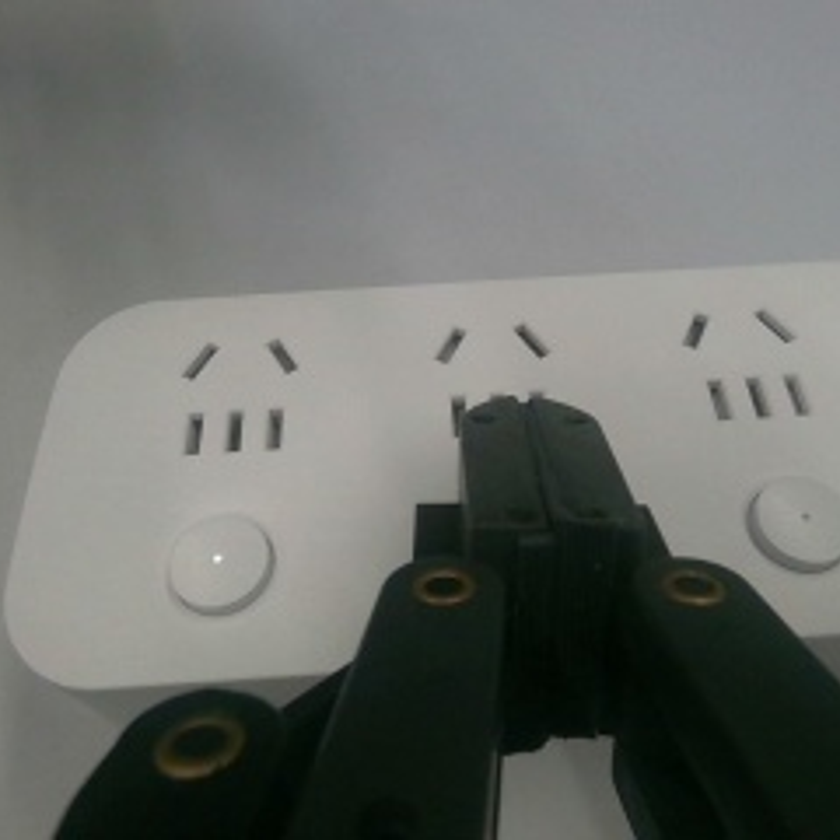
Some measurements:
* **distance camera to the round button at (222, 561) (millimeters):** 108
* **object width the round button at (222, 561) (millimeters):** 14
